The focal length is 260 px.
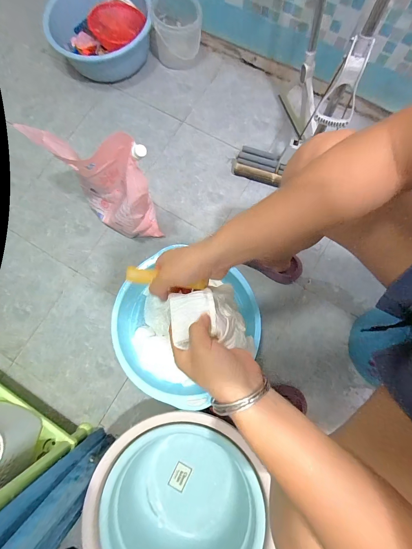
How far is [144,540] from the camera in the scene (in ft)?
1.927

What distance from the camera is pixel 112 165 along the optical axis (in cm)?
58.3

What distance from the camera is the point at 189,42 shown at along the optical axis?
881mm

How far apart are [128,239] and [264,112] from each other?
631 mm

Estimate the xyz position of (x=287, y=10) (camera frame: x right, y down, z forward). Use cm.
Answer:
(22.8, -74.1, 73.8)

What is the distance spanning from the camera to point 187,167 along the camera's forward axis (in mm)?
864

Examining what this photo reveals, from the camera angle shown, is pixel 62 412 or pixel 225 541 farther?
pixel 62 412

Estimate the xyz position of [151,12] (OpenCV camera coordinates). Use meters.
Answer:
(-0.170, -0.809, 0.813)

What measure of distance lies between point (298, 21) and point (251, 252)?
0.892 meters

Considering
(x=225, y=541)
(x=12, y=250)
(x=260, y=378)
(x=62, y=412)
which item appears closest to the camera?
(x=260, y=378)

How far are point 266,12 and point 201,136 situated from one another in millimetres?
395

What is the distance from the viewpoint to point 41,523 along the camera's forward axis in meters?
0.404

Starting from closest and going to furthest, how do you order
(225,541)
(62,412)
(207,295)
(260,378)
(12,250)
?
(260,378) < (207,295) < (225,541) < (62,412) < (12,250)

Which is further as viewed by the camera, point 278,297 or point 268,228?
point 278,297

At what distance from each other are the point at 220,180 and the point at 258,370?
2.278 feet

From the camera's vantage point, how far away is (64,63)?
92.9cm

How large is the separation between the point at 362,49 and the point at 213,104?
521mm

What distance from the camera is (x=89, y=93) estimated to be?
0.950 meters

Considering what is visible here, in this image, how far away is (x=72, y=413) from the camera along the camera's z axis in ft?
2.317

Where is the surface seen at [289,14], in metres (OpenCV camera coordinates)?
(0.240, -0.746, 0.756)

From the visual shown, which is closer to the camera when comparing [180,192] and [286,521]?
[286,521]

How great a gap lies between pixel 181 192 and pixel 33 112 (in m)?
0.632

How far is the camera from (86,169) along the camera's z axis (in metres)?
0.532
